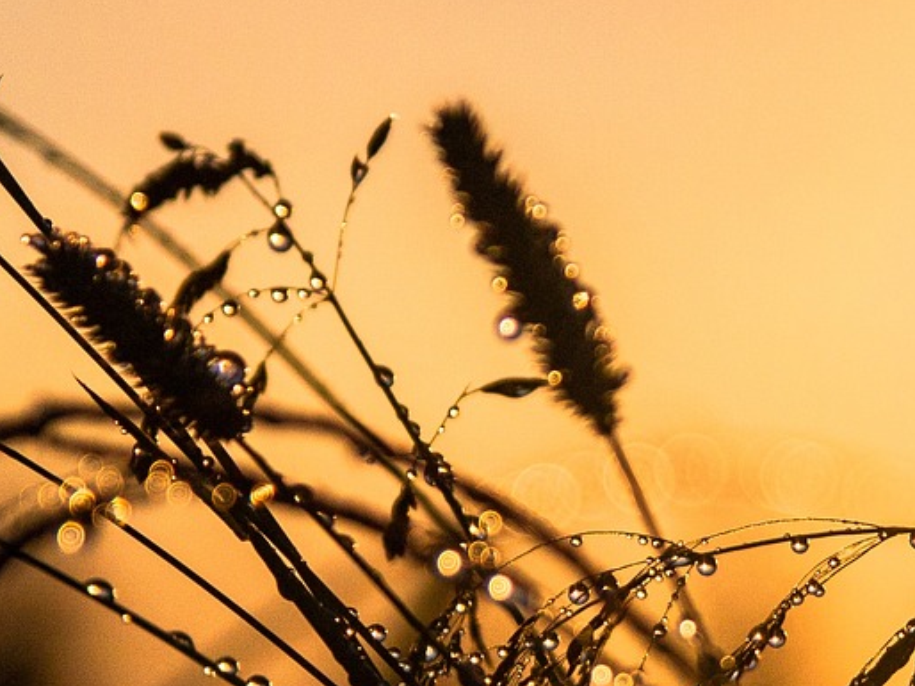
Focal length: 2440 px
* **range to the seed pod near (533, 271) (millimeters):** 319
